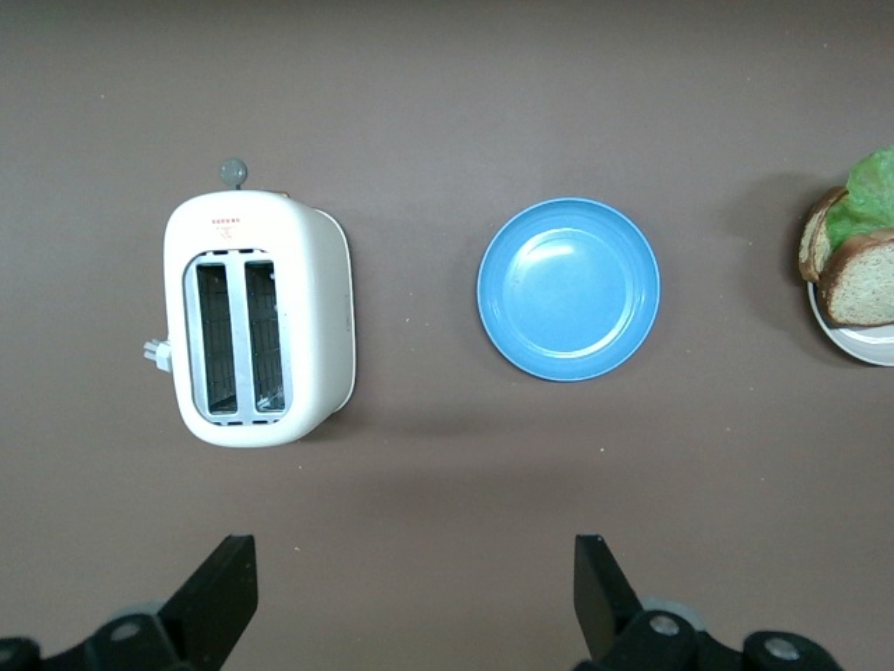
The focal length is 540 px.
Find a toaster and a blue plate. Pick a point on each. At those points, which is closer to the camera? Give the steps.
Toaster: at (259, 350), depth ≈ 47.7 cm
Blue plate: at (569, 283), depth ≈ 59.9 cm
Compare the depths: 47.7 < 59.9
Closer: toaster
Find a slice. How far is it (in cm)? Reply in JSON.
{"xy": [858, 273], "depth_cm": 53.5}
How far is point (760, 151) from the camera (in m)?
0.59
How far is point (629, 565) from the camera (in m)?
0.64
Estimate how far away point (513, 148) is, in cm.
59.5
